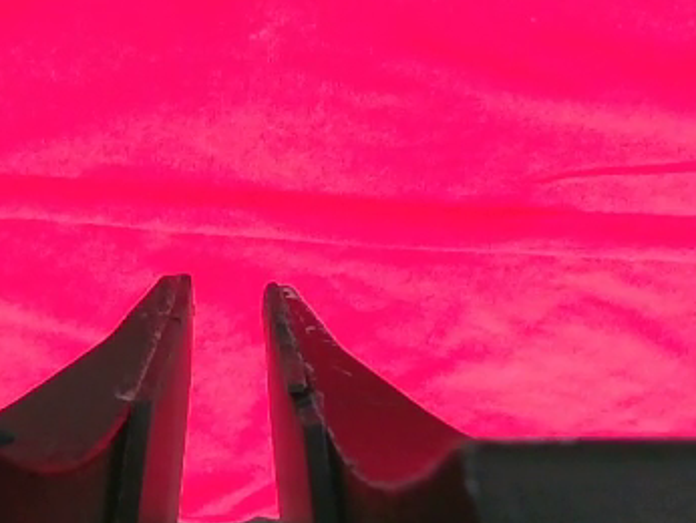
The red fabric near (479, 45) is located 0.116 m from the end effector's fingertips.
